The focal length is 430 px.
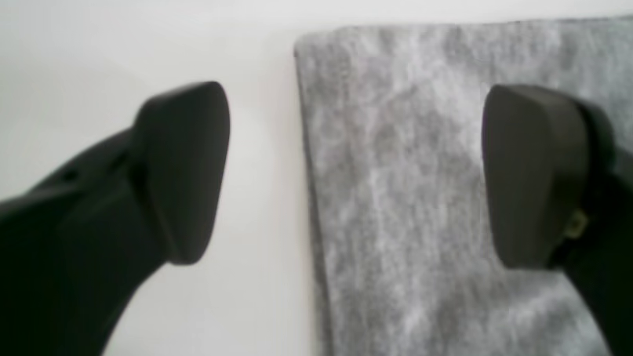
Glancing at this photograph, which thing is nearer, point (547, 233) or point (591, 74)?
point (547, 233)

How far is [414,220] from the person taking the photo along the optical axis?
5.50 inches

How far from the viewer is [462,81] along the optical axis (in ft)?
0.454

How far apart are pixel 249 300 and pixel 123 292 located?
6.8cm

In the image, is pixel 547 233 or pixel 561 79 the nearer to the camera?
pixel 547 233

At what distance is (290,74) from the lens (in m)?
0.144

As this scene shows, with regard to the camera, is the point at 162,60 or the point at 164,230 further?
the point at 162,60

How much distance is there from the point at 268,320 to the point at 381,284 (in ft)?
0.125

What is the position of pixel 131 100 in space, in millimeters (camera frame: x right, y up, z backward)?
(-61, 26, -148)

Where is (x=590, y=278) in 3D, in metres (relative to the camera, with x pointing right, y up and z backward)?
(0.049, -0.018, -0.073)

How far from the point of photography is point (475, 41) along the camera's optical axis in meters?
0.138

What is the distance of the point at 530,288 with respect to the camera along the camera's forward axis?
0.444 feet

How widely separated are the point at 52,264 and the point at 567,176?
80mm

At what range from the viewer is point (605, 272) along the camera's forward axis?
2.73 inches

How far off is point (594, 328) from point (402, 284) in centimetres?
6.4

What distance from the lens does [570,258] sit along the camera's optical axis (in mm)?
77

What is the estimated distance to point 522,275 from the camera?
0.136 m

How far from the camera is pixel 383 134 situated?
0.140 meters

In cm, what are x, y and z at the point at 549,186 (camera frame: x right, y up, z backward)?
(3.9, -0.1, -6.8)

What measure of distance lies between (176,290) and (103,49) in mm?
84

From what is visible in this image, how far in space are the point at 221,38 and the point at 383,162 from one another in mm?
69
